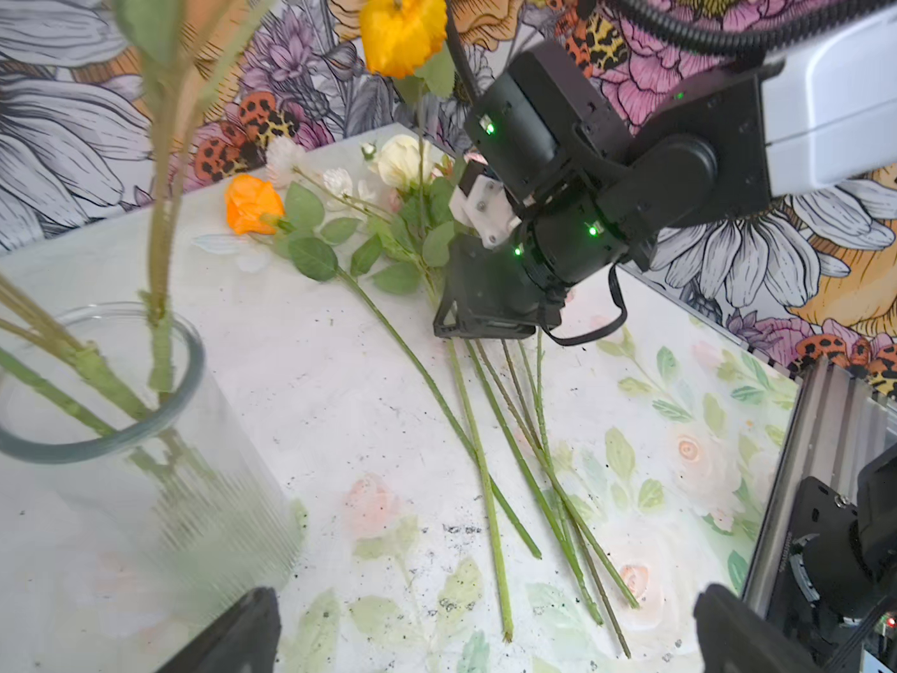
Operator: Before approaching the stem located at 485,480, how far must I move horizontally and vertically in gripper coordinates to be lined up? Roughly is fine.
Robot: 1 centimetre to the left, 16 centimetres down
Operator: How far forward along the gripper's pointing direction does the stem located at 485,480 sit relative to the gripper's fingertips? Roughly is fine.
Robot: roughly 23 centimetres
